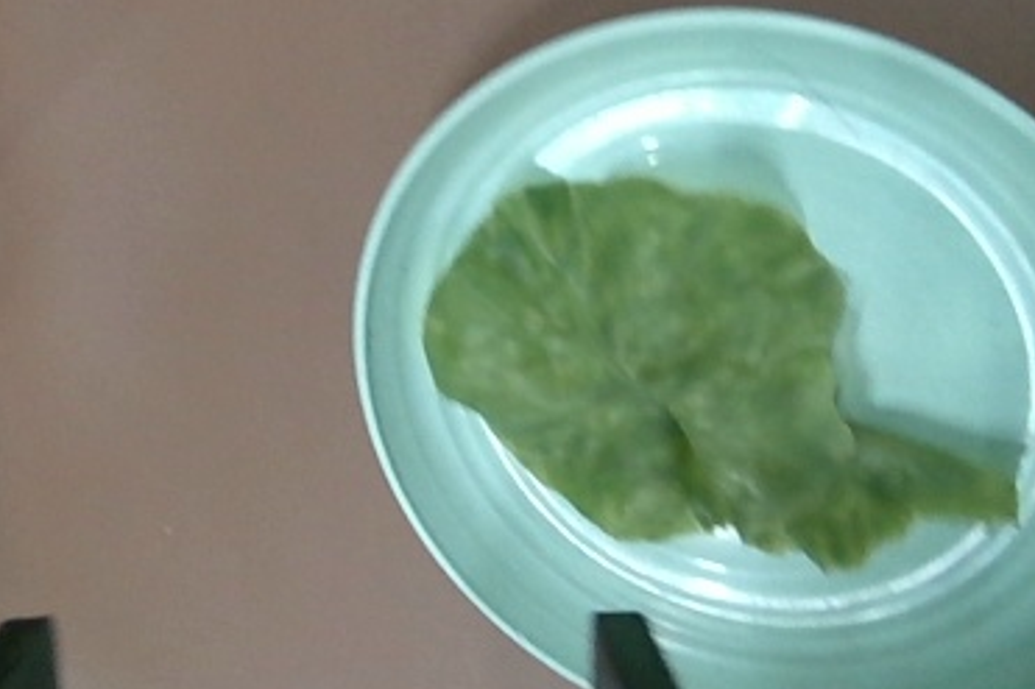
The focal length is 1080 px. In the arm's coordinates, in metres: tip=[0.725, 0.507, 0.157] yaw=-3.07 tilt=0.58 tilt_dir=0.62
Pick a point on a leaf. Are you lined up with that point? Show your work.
Leaf: pixel (634, 330)
Where the gripper would land: (613, 295)
Gap right in the picture ~ 0.006 m
Gap up in the picture ~ -0.007 m
Picture right, in the arm's axes = (cos(yaw), sin(yaw)) = (cos(-3.07), sin(-3.07)) = (-0.997, -0.072)
Picture up, in the arm's axes = (-sin(yaw), cos(yaw)) = (0.072, -0.997)
Move = gap right * picture right + gap up * picture up = 0.006 * (-0.997, -0.072) + (-0.007) * (0.072, -0.997) = (-0.006, 0.007) m
Target = tip + move = (0.725, 0.507) + (-0.006, 0.007) = (0.719, 0.514) m
Length of the move = sqrt((-0.006)**2 + 0.007**2) = 0.009 m
Lined up (within 0.02 m)? 0.009 < 0.02, so yes
